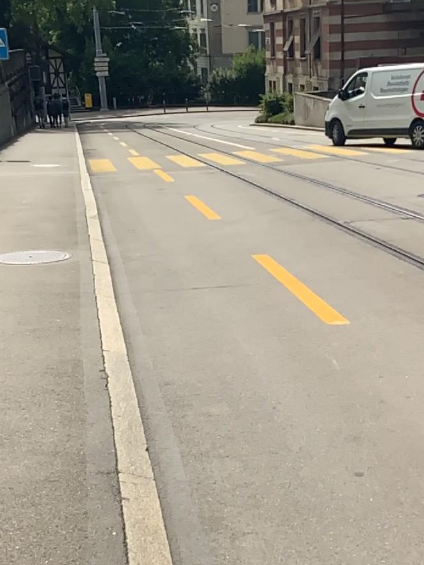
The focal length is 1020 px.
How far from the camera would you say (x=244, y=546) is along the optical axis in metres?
3.37

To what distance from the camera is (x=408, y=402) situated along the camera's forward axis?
465cm

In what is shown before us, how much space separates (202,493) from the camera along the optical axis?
381 centimetres

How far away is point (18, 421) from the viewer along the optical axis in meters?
4.54

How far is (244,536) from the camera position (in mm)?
3446

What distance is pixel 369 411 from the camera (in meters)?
4.57
